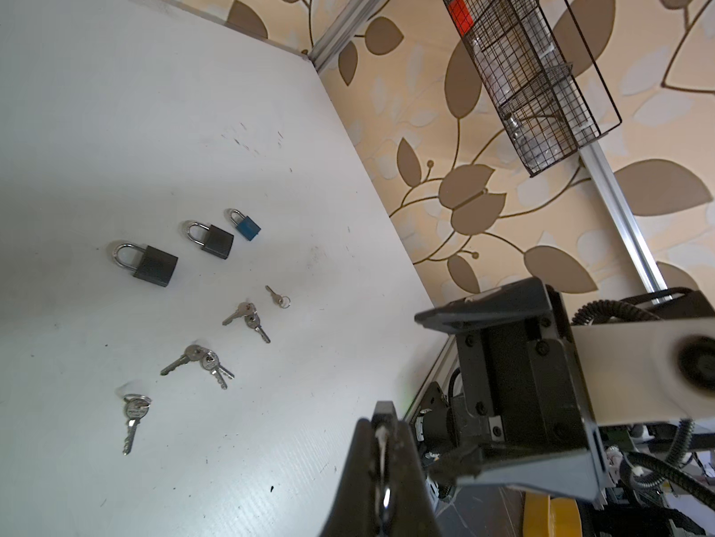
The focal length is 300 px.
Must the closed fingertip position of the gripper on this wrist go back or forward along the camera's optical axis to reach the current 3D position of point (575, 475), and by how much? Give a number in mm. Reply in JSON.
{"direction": "forward", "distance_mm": 37}

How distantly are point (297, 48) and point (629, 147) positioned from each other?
0.723 metres

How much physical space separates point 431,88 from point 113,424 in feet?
2.404

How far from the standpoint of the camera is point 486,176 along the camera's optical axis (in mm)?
641

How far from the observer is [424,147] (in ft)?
2.298

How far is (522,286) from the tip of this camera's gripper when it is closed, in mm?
118

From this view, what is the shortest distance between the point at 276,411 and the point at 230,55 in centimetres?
53.8

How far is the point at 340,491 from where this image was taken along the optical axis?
67 mm

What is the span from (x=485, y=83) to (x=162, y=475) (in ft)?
2.059

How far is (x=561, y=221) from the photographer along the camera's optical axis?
0.585 m

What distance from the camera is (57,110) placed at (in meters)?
0.321

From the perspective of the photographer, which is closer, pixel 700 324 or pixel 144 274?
pixel 700 324

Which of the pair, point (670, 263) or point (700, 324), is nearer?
point (700, 324)

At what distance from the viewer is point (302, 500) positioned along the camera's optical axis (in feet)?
1.115

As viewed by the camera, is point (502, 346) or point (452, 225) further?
point (452, 225)

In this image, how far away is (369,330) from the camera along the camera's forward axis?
0.519 meters

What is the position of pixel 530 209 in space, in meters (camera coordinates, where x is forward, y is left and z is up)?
(0.610, -0.374, 0.119)

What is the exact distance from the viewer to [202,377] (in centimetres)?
31.9

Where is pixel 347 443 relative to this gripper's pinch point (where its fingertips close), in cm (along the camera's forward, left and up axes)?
(31.2, 2.0, -16.9)

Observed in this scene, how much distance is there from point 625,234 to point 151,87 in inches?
30.51

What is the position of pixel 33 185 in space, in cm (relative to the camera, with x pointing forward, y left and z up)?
(28.6, 27.9, 6.7)

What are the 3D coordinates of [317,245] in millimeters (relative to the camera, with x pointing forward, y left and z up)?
(508, 64, 36)

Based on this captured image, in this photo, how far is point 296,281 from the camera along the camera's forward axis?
1.468 ft

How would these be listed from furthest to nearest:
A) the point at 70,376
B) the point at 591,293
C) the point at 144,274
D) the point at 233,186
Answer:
the point at 591,293 → the point at 233,186 → the point at 144,274 → the point at 70,376

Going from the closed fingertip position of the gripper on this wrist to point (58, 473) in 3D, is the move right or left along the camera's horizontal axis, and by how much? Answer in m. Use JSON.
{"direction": "left", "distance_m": 0.220}

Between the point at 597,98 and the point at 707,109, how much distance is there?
0.159 metres

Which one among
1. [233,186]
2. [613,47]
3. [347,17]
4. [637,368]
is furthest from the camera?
[347,17]
